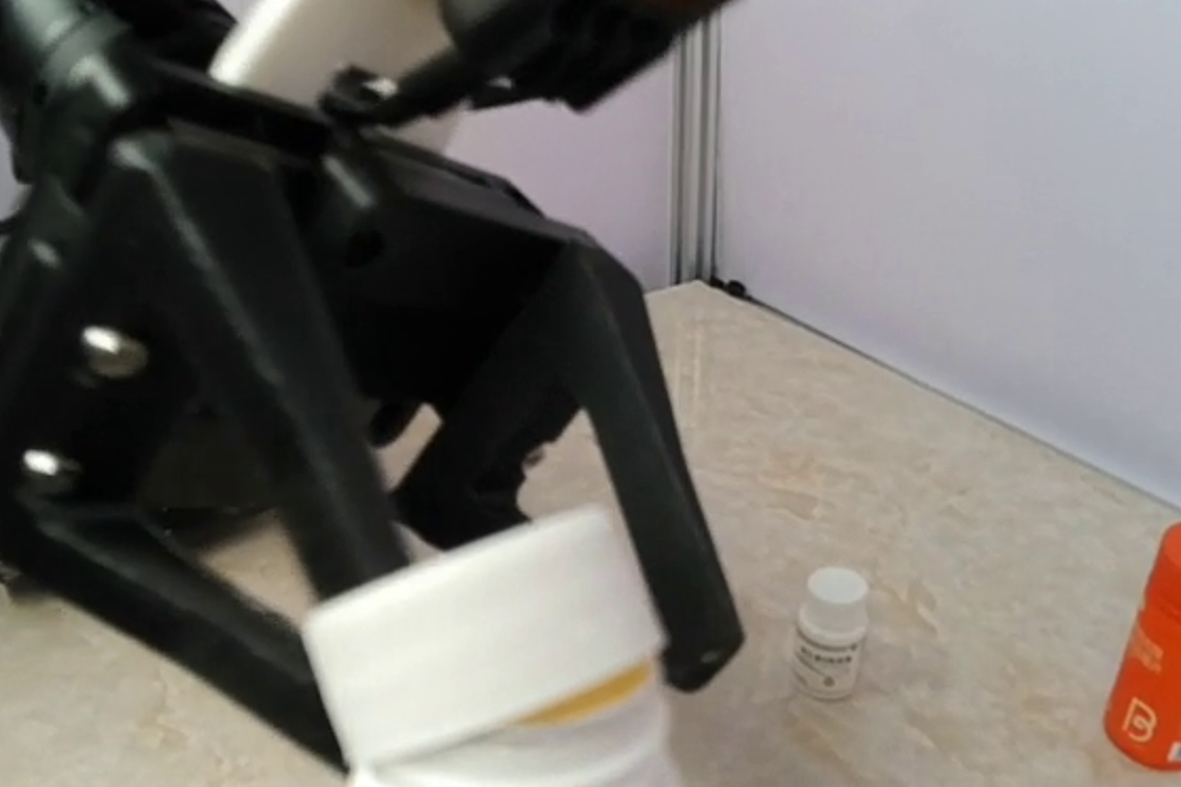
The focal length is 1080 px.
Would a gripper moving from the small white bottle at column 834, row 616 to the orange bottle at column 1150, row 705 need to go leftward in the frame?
no
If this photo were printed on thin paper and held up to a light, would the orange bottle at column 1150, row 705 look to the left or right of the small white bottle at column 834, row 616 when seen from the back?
left
